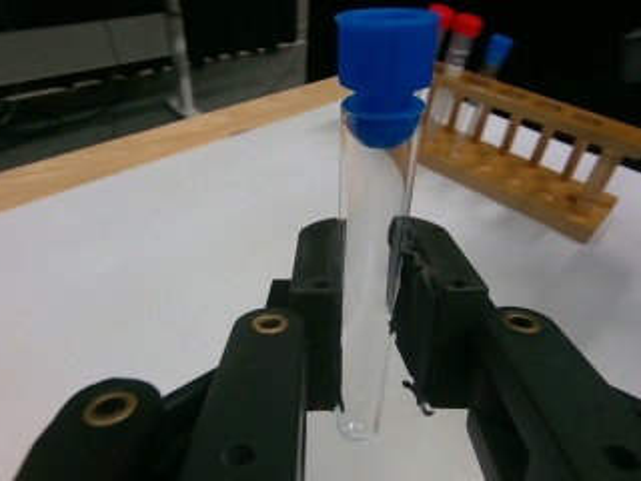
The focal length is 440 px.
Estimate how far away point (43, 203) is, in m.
0.336
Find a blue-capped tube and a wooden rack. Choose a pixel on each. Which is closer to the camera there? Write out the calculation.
Blue-capped tube: pixel (389, 35), depth ~ 5.5 cm
Wooden rack: pixel (565, 203), depth ~ 36.5 cm
Comparison: 5.5 < 36.5
Answer: blue-capped tube
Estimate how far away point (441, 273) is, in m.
0.079
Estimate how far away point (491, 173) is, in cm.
39.2
